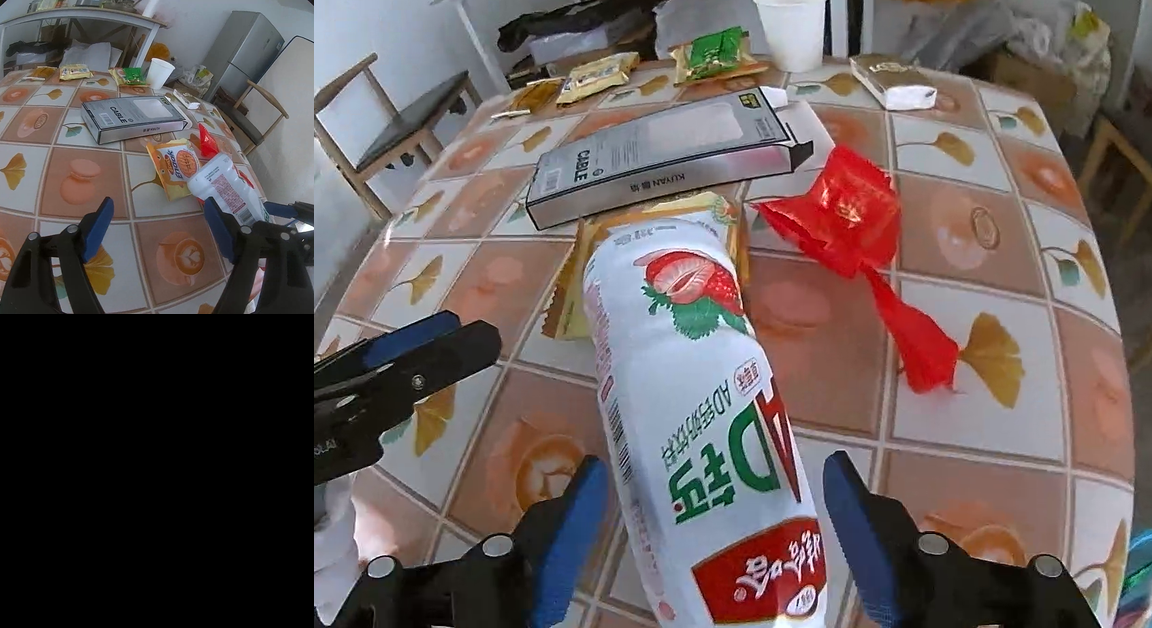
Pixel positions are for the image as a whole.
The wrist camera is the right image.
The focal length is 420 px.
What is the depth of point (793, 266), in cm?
22.0
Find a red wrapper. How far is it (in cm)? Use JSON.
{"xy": [849, 218], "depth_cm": 21.2}
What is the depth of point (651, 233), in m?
0.150
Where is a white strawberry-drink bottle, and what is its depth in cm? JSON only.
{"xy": [699, 430], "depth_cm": 11.5}
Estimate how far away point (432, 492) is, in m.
0.184
